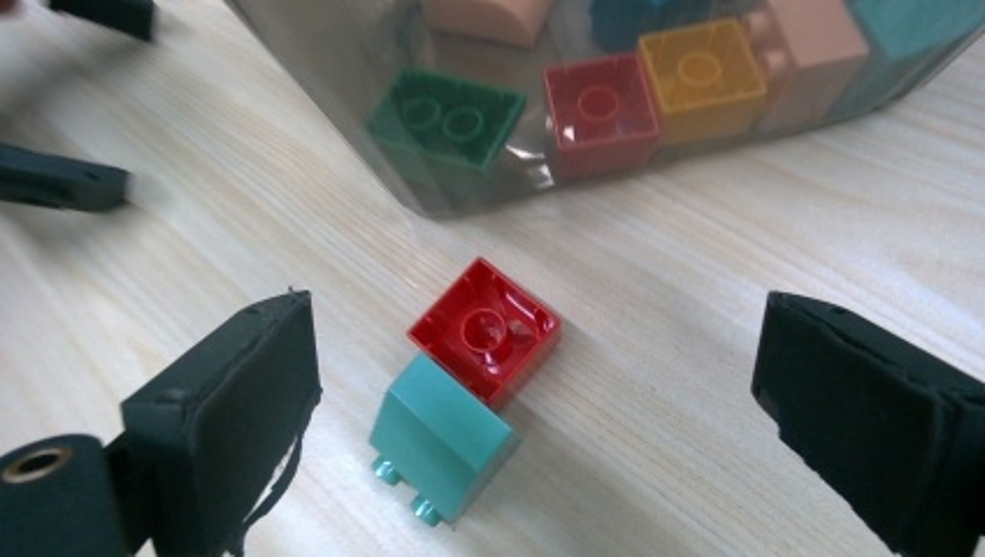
Question: Is the teal brick at (442, 439)'s width bigger than 20 millimetres?
Answer: yes

Question: What is the distance between the camera and the teal brick at (442, 439)? A rough figure will do. Use a full sentence.
Answer: The photo places the teal brick at (442, 439) at a depth of 124 millimetres.

Question: Compute the depth of the red brick at (486, 328) in camera coordinates. A rough figure will do. Use a full sentence.
Answer: From where the picture was taken, the red brick at (486, 328) is about 149 millimetres away.

